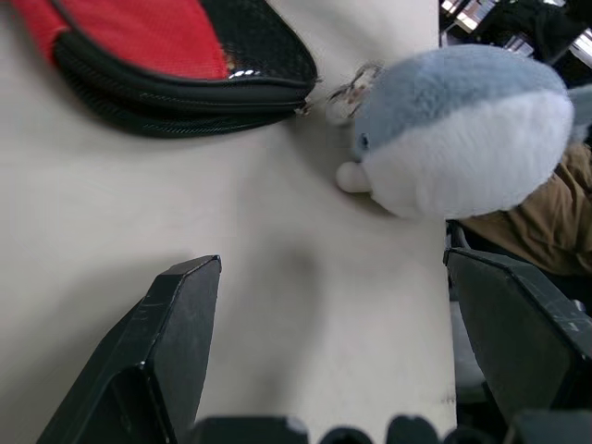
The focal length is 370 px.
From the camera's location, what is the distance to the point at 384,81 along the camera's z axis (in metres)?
0.146

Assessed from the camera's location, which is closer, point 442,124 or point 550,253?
point 442,124

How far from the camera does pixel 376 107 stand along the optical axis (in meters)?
0.146

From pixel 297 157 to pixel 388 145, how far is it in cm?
4.5

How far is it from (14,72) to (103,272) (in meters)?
0.073

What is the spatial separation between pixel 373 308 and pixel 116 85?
12.4 cm

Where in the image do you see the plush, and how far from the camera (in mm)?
(462, 129), 126 mm

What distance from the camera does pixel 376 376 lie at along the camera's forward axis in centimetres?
13.4

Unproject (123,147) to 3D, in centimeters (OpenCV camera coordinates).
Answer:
(-5.9, -2.7, 12.2)

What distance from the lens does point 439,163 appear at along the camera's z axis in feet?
0.438

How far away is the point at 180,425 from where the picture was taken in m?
0.067

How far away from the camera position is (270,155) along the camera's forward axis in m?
0.160

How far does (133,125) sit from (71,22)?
36 mm

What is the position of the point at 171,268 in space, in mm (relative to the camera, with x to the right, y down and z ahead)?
(-30, 10, 86)

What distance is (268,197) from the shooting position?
0.481ft

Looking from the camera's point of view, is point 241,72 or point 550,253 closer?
point 241,72

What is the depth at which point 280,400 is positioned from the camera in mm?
111

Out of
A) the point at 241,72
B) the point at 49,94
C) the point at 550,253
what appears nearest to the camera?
the point at 49,94
